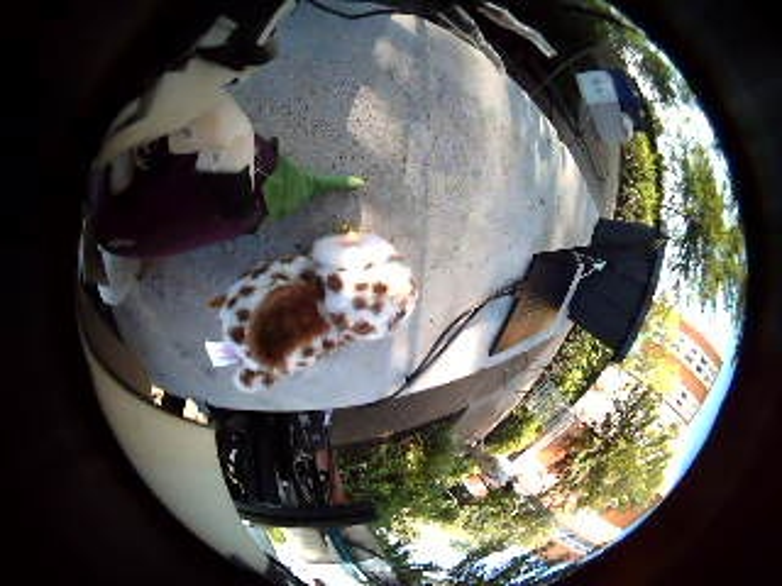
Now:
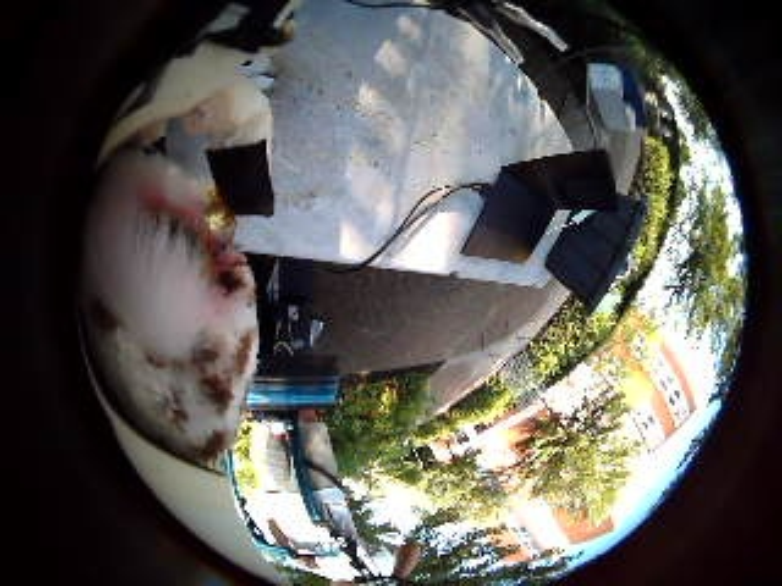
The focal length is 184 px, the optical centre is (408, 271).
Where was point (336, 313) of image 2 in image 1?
hidden
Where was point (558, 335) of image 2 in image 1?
[577, 349]
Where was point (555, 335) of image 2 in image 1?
[575, 350]
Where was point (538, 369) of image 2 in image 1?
[564, 388]
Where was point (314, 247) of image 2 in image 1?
[319, 404]
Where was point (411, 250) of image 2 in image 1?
[435, 374]
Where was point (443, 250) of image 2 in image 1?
[470, 360]
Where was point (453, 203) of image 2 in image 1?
[480, 317]
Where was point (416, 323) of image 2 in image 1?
hidden
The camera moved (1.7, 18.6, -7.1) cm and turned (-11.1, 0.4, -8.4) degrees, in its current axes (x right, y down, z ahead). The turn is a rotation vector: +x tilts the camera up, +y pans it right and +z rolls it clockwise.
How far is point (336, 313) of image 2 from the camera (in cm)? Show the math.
Match in image 1: hidden, so can't triangulate
Estimated depth ≈ 111.1 cm
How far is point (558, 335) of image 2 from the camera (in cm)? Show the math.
Match in image 1: (577, 349)
Lens distortion: too large to triangulate
Estimated depth ≈ 320.1 cm
